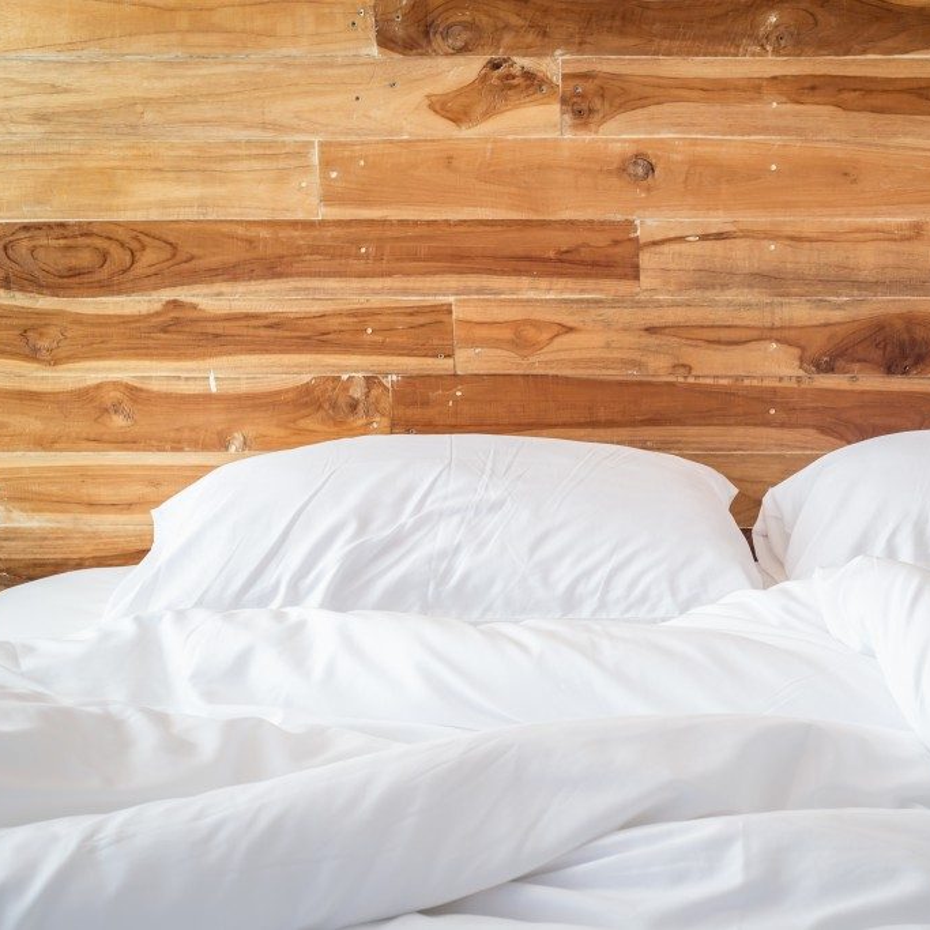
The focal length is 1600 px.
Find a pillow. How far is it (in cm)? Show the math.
Position in the image: (448, 530)
Edges: (158, 535), (738, 530)
Size in the image = √((738 − 158)² + (535 − 530)²) = 580 px
Real size ≈ 62.0 cm
Depth = focal length × real size / size in the image = 1600 × 62.0 / 580 = 171.0 cm
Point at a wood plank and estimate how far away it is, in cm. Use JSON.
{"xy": [633, 177], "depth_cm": 194.3}
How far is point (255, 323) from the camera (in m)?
1.965
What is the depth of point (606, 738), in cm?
121.5
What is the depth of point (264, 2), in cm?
191.3
